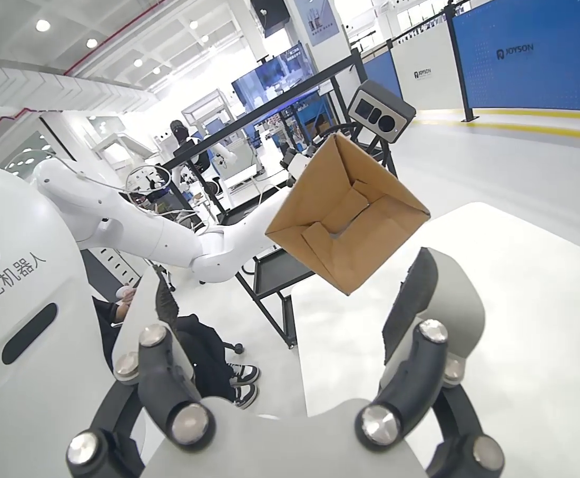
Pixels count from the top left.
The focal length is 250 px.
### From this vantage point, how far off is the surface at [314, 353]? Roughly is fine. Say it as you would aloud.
fifty-four centimetres

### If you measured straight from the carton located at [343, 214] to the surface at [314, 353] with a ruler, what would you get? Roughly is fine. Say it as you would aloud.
forty-three centimetres

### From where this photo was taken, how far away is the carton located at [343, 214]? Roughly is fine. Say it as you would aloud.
twenty centimetres

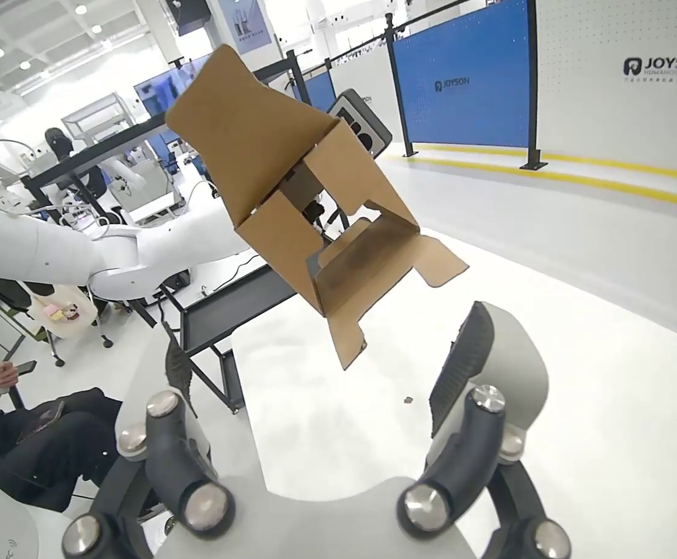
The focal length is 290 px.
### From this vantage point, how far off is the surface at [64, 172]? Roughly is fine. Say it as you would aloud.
seventy-one centimetres

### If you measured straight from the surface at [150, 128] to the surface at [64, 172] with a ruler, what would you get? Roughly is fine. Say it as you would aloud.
twenty-four centimetres

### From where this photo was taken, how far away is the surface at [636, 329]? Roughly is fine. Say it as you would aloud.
forty-one centimetres

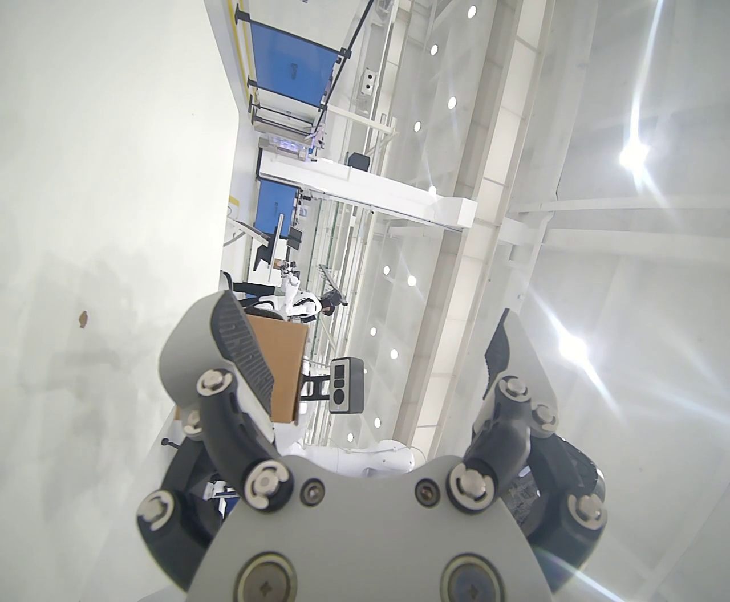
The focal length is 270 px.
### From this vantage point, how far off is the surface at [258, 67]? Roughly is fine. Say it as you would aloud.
three hundred eleven centimetres

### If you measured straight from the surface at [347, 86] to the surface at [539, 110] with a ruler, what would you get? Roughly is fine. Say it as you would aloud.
three hundred sixty-four centimetres

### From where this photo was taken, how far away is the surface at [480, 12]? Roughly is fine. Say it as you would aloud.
four hundred forty-four centimetres

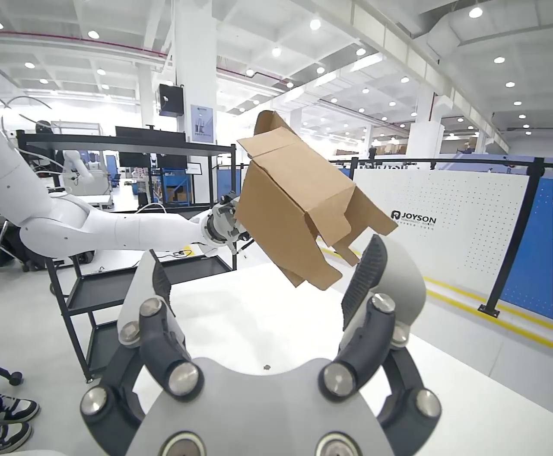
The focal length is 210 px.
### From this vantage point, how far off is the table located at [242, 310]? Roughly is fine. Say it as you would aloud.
fifty-six centimetres

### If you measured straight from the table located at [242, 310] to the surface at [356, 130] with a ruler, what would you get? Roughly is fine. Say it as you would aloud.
seven hundred thirty-four centimetres

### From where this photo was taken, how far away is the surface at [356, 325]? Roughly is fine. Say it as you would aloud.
eight centimetres

